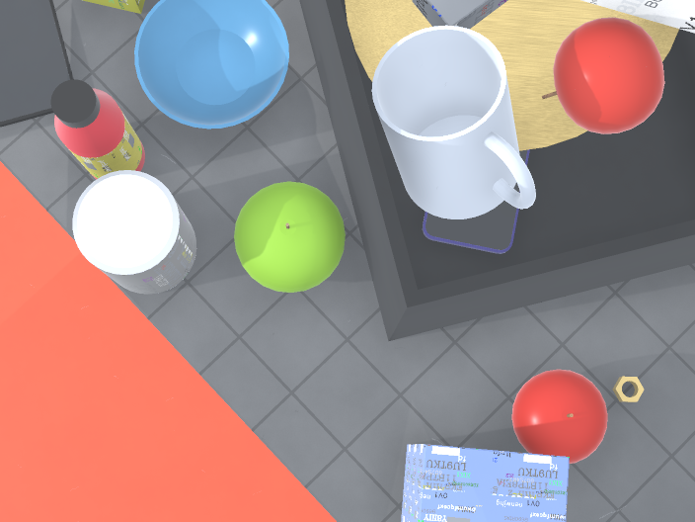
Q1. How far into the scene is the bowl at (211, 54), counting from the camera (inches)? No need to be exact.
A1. The image puts the bowl at (211, 54) at a depth of 36 inches.

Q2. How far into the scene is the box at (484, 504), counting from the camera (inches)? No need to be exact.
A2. The image puts the box at (484, 504) at a depth of 27 inches.

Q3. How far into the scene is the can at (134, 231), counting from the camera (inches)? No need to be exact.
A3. The image puts the can at (134, 231) at a depth of 31 inches.

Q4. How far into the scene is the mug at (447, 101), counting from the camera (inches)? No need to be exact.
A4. The image puts the mug at (447, 101) at a depth of 32 inches.

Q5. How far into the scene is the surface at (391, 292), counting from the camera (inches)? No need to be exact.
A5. The image puts the surface at (391, 292) at a depth of 29 inches.

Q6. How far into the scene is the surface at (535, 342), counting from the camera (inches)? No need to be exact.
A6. The image puts the surface at (535, 342) at a depth of 35 inches.

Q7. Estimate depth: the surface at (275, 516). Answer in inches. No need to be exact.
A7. The distance between the lens and the surface at (275, 516) is 59 inches.

